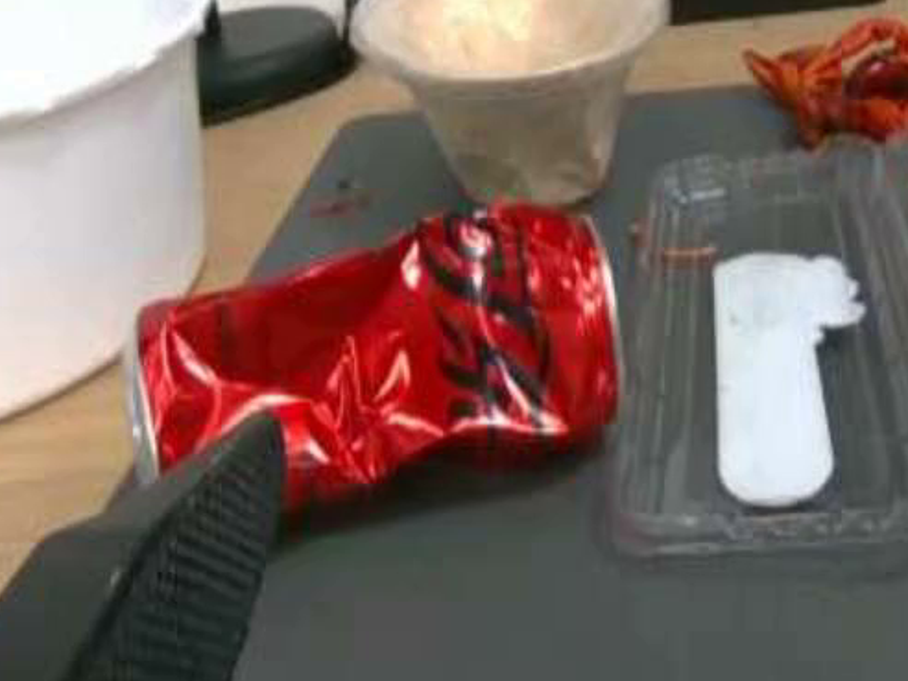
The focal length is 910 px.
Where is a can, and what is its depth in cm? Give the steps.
Position in the image: (382, 347)
Opposite edges: (135, 416), (613, 306)
Size in pixels = sqrt((613 - 135)^2 + (416 - 306)^2) = 490 px
Real size ≈ 13.4 cm
Depth = focal length * real size / size in pixels = 910 * 13.4 / 490 = 24.9 cm
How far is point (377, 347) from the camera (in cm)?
26.5
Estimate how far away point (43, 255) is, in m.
0.323
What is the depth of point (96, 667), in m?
0.077
